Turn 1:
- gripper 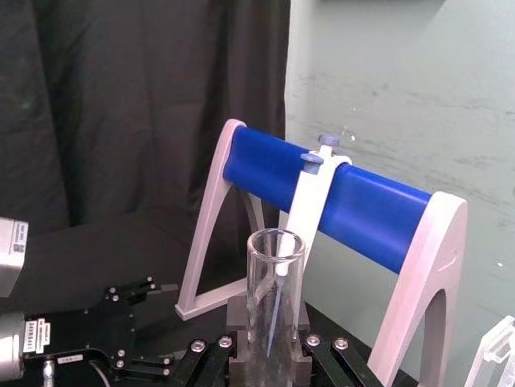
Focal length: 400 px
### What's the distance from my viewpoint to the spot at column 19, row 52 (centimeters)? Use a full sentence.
The spot at column 19, row 52 is at a depth of 58.7 centimetres.

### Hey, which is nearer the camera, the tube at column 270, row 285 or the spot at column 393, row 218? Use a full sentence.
Of the two, the tube at column 270, row 285 and the spot at column 393, row 218, the one nearest the camera is the tube at column 270, row 285.

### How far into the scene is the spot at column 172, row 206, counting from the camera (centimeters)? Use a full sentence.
The spot at column 172, row 206 has a depth from the camera of 86.4 centimetres.

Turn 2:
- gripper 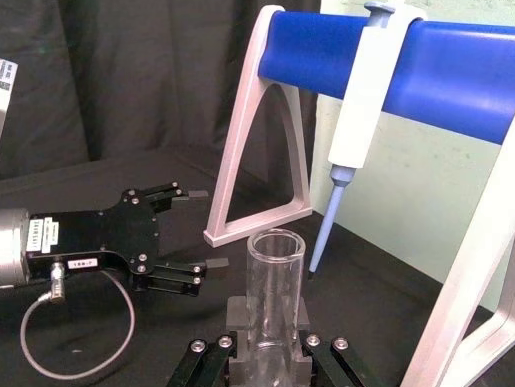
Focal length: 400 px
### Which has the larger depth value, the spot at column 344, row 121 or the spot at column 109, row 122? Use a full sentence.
As for the spot at column 344, row 121 and the spot at column 109, row 122, the farther away is the spot at column 109, row 122.

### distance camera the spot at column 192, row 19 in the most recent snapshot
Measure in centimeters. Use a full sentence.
Measured from the camera, the spot at column 192, row 19 in the most recent snapshot is 69.5 centimetres away.

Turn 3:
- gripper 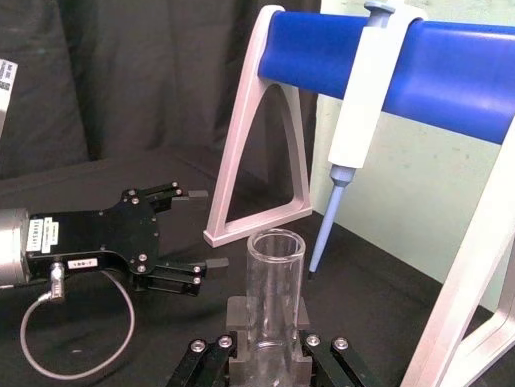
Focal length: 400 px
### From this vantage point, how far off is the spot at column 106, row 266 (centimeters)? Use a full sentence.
In this image, the depth of the spot at column 106, row 266 is roughly 30.3 centimetres.

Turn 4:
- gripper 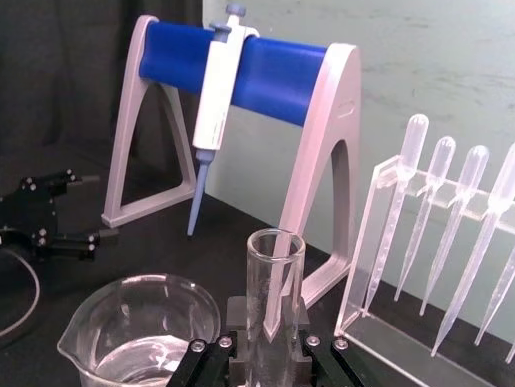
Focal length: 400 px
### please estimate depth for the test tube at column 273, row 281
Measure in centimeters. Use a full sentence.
The test tube at column 273, row 281 sits 13.0 centimetres from the camera.

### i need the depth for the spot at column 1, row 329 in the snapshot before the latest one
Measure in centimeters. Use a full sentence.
From where the picture was taken, the spot at column 1, row 329 in the snapshot before the latest one is about 35.5 centimetres away.

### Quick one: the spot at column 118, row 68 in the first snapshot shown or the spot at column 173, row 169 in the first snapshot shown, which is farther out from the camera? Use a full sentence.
Between the spot at column 173, row 169 in the first snapshot shown and the spot at column 118, row 68 in the first snapshot shown, the greater distance from the camera belongs to the spot at column 173, row 169 in the first snapshot shown.

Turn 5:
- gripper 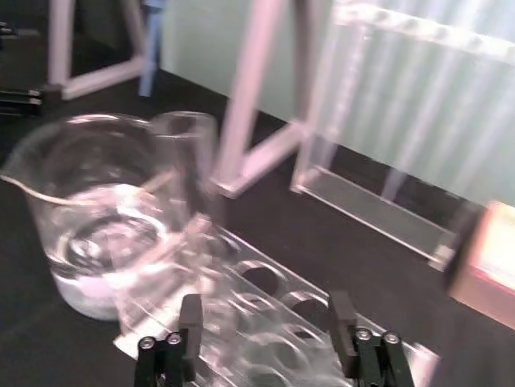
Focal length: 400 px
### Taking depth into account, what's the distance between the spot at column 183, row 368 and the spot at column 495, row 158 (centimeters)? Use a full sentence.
Taking depth into account, the spot at column 183, row 368 and the spot at column 495, row 158 are 72.9 centimetres apart.

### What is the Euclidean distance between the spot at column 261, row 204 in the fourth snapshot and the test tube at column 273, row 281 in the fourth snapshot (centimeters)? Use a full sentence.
Between the spot at column 261, row 204 in the fourth snapshot and the test tube at column 273, row 281 in the fourth snapshot, the distance is 90.2 centimetres.

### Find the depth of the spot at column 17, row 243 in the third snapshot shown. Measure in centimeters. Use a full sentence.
Measured from the camera, the spot at column 17, row 243 in the third snapshot shown is 26.6 centimetres away.

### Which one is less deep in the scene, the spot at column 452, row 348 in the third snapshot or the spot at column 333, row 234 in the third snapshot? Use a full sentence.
Of the two, the spot at column 452, row 348 in the third snapshot and the spot at column 333, row 234 in the third snapshot, the one nearest the camera is the spot at column 452, row 348 in the third snapshot.

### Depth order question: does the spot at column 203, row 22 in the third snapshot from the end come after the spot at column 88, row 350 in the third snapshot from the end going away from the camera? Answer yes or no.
yes

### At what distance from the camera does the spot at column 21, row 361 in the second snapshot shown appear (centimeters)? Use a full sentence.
The camera's distance to the spot at column 21, row 361 in the second snapshot shown comes out to 32.8 centimetres.

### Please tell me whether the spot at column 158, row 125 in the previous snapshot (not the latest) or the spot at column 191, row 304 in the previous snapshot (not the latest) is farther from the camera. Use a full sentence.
Between the spot at column 158, row 125 in the previous snapshot (not the latest) and the spot at column 191, row 304 in the previous snapshot (not the latest), the one lying at greater depth is the spot at column 158, row 125 in the previous snapshot (not the latest).

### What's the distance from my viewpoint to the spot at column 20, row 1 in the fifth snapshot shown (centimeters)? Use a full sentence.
The distance from the camera to the spot at column 20, row 1 in the fifth snapshot shown is 70.4 centimetres.

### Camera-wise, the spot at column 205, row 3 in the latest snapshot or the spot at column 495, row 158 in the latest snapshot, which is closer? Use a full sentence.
From the camera's viewpoint, the closer of the spot at column 205, row 3 in the latest snapshot and the spot at column 495, row 158 in the latest snapshot is the spot at column 495, row 158 in the latest snapshot.

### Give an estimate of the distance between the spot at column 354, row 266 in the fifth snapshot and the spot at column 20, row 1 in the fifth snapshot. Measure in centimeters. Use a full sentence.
The spot at column 354, row 266 in the fifth snapshot and the spot at column 20, row 1 in the fifth snapshot are 76.8 centimetres apart.

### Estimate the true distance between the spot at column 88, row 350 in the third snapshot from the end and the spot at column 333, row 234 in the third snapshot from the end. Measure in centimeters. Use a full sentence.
The straight-line distance between the spot at column 88, row 350 in the third snapshot from the end and the spot at column 333, row 234 in the third snapshot from the end is 32.9 centimetres.

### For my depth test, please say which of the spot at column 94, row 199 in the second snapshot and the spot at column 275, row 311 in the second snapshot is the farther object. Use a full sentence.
Between the spot at column 94, row 199 in the second snapshot and the spot at column 275, row 311 in the second snapshot, the object deeper in the scene is the spot at column 94, row 199 in the second snapshot.

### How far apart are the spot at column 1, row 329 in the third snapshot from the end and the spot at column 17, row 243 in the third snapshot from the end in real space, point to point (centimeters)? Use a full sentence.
The direct distance between the spot at column 1, row 329 in the third snapshot from the end and the spot at column 17, row 243 in the third snapshot from the end works out to 14.7 centimetres.

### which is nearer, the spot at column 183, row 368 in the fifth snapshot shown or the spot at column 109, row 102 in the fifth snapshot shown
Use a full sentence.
Of the two, the spot at column 183, row 368 in the fifth snapshot shown and the spot at column 109, row 102 in the fifth snapshot shown, the one nearest the camera is the spot at column 183, row 368 in the fifth snapshot shown.

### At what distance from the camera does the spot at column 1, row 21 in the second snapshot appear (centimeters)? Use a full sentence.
The spot at column 1, row 21 in the second snapshot appears at a camera distance of 53.4 centimetres.

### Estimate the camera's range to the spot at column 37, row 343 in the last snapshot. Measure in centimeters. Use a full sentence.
The distance from the camera to the spot at column 37, row 343 in the last snapshot is 25.8 centimetres.

